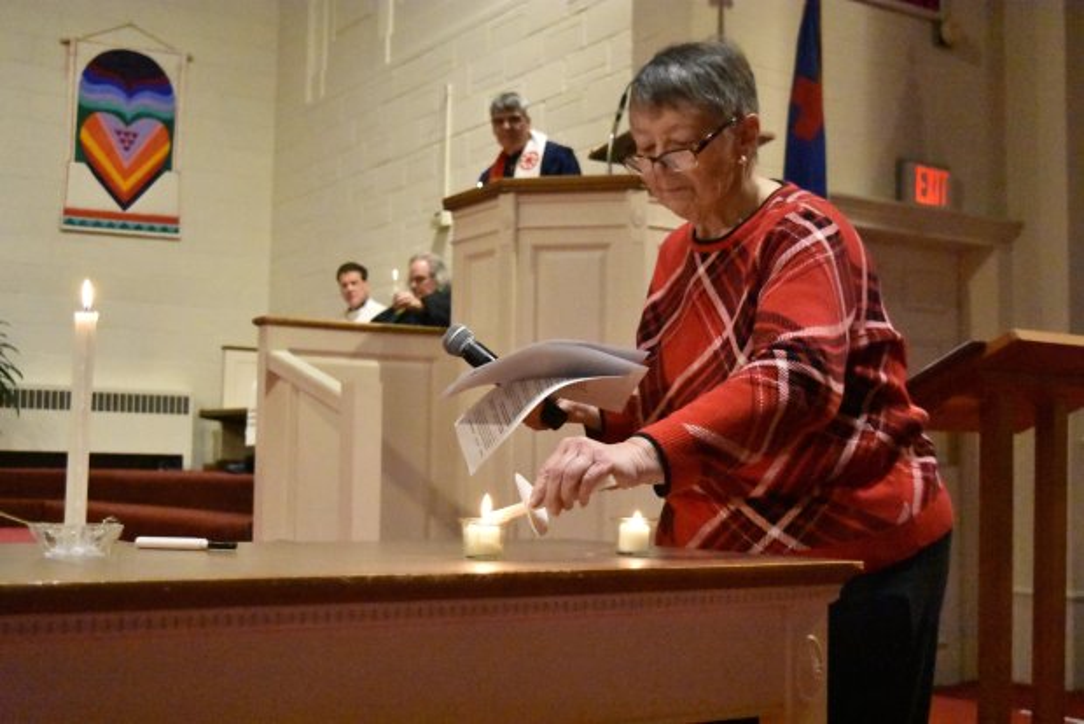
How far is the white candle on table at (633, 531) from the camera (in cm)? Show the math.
Opposite edges: (635, 510), (635, 553)
Real span across the view: about 4.9 cm
Span in the image = 553 - 510 = 43 px
Focal length: about 1320 px
Depth = focal length * real span / span in the image = 1320 * 4.9 / 43 = 150.4 cm
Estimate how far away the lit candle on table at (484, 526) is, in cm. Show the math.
Opposite edges: (484, 493), (488, 559)
Real span across the view: about 7.0 cm
Span in the image = sqrt((488 - 484)^2 + (559 - 493)^2) = 66 px
Depth = focal length * real span / span in the image = 1320 * 7.0 / 66 = 140.0 cm
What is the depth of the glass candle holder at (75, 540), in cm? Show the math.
Opposite edges: (29, 531), (123, 527)
Real span across the view: about 8.6 cm
Span in the image = sqrt((123 - 29)^2 + (531 - 527)^2) = 94 px
Depth = focal length * real span / span in the image = 1320 * 8.6 / 94 = 120.8 cm
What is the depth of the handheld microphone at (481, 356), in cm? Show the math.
Opposite edges: (446, 330), (564, 424)
Real span across the view: about 19.4 cm
Span in the image = sqrt((564 - 446)^2 + (424 - 330)^2) = 151 px
Depth = focal length * real span / span in the image = 1320 * 19.4 / 151 = 169.6 cm
